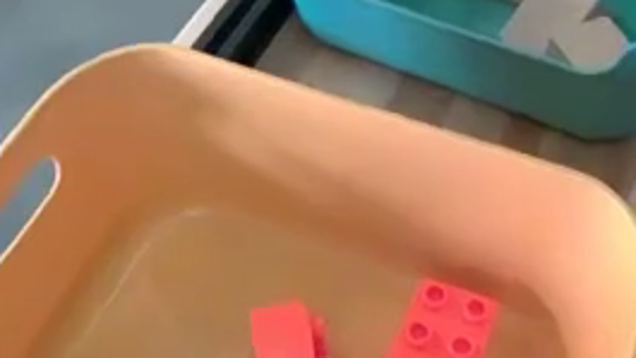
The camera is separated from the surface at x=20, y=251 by 27.7 cm.
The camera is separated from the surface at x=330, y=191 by 29.7 cm.
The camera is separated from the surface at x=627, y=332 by 21.0 cm.
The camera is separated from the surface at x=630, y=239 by 22.3 cm.
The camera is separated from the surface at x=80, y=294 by 30.7 cm.
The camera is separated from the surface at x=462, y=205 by 26.7 cm.
